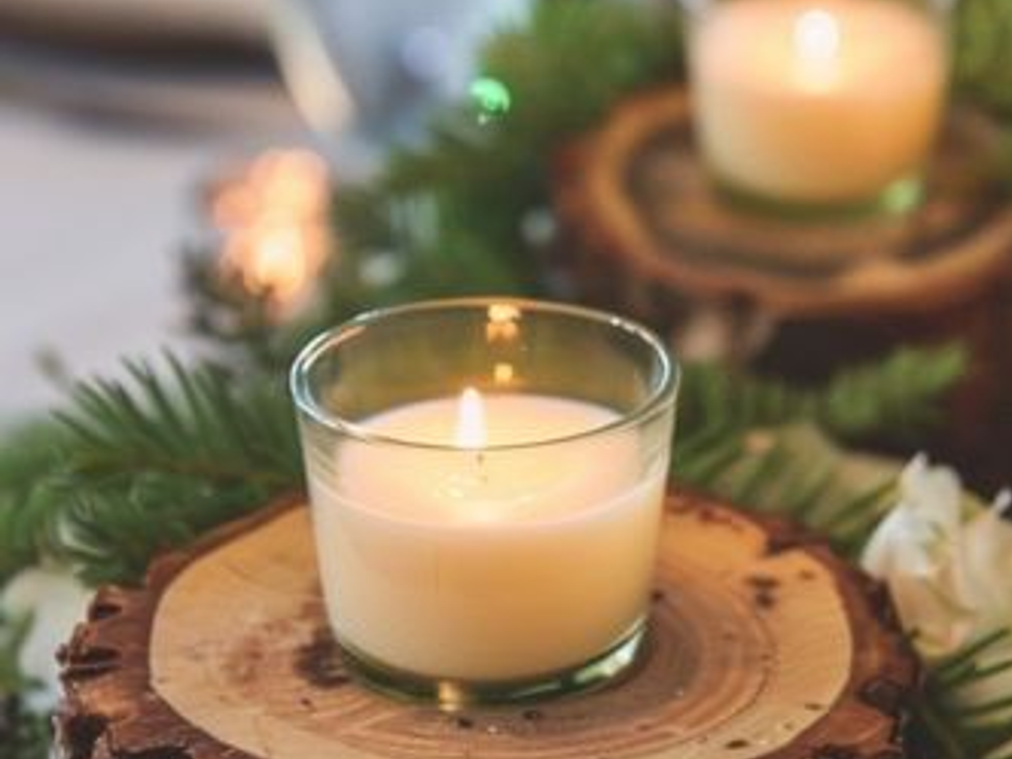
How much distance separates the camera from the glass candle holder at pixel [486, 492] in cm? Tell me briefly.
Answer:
Close to 69.7 cm.
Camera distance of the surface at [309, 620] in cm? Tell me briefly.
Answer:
Close to 72.7 cm.
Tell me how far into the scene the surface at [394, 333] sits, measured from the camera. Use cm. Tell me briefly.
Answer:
74.3 cm or so.
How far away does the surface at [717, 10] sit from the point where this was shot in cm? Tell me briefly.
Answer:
95.6 cm from the camera.
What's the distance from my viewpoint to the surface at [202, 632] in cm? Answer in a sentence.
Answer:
I'd estimate 71.7 cm.
